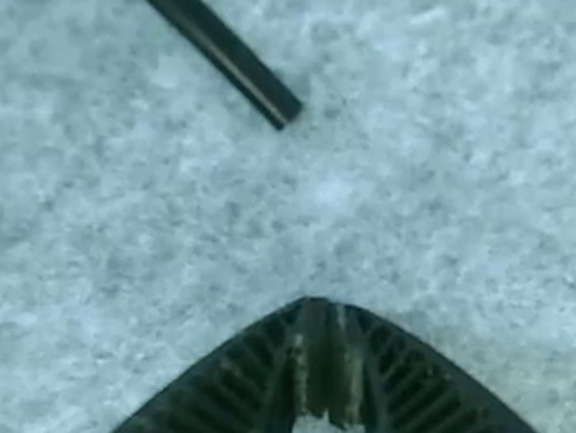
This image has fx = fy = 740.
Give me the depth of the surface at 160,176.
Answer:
~10.8 cm
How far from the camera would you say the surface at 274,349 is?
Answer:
~10.7 cm
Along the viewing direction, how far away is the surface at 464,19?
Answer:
~9.0 cm
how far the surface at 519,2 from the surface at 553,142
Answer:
~1.9 cm
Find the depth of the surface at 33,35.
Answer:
~10.0 cm
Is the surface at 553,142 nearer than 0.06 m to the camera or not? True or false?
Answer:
false
